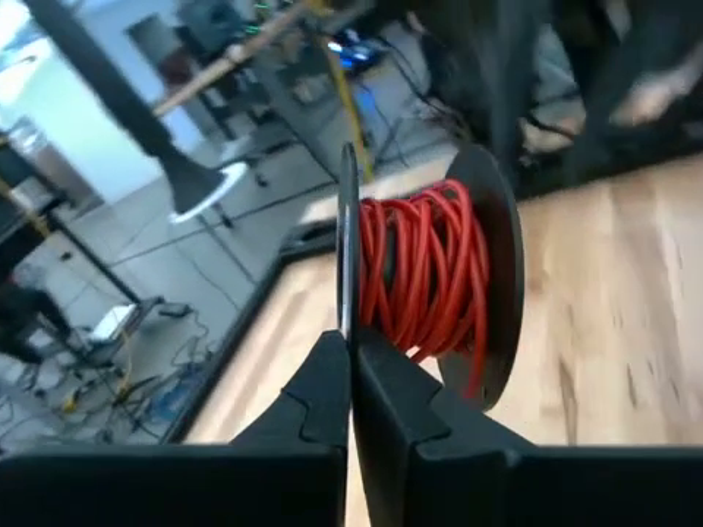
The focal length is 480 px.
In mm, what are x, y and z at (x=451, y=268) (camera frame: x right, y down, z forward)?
(27, 1, 130)

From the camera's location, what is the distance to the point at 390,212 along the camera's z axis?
0.135 meters

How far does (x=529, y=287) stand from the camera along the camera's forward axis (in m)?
0.464

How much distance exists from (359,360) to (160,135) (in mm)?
1931

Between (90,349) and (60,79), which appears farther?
(60,79)

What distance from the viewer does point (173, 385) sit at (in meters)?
2.197

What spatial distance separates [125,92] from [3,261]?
1.198 metres

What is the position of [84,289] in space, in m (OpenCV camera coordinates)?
(-1.775, 0.170, 2.995)

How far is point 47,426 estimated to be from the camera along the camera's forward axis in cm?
228.0

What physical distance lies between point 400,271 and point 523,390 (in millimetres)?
302

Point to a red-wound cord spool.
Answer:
[431,278]

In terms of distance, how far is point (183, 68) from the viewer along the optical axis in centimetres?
306.0

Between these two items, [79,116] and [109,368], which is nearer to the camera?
[109,368]

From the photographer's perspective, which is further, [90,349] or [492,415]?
[90,349]

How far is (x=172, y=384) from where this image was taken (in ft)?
7.276

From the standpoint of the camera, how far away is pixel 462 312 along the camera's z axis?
0.430ft

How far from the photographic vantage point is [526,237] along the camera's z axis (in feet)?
1.703

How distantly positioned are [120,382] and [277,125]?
6.358ft
